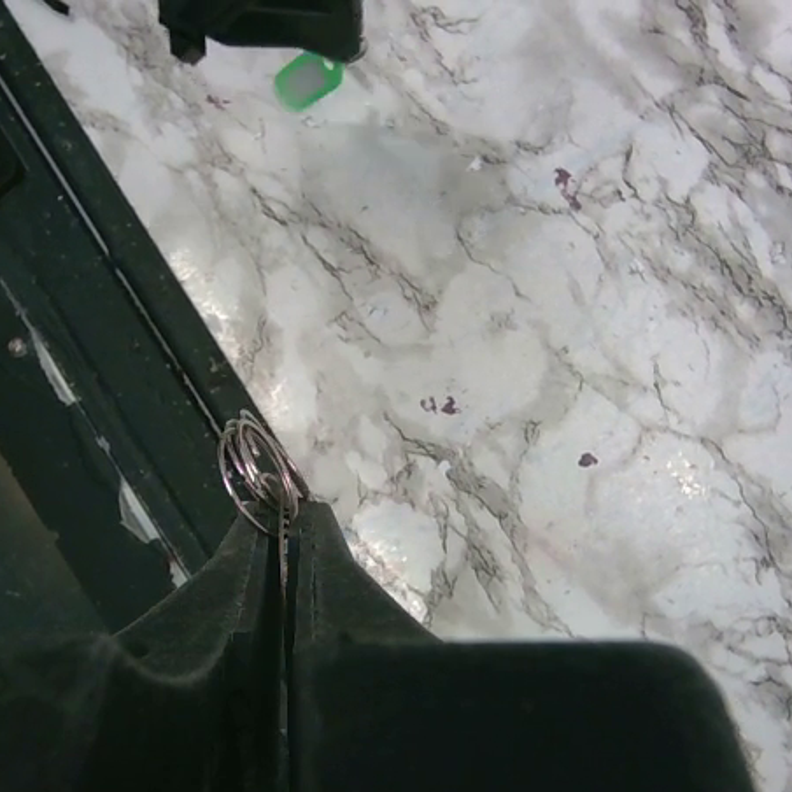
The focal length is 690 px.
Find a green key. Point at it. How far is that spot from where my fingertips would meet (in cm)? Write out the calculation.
Where the fingertips would meet: pixel (295, 515), depth ≈ 14.9 cm
Green key: pixel (311, 77), depth ≈ 38.6 cm
Ahead = object depth − fingertip depth = 38.6 − 14.9 = 23.7 cm
Right of the fingertips ≈ -0.1 cm
Down from the fingertips ≈ -21.6 cm
Distance = √(ahead² + right² + down²) = √(23.7² + (-0.1)² + (-21.6)²) = 32.1 cm
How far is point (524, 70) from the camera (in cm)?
36.5
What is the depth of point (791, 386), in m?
0.350
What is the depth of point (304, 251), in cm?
39.2
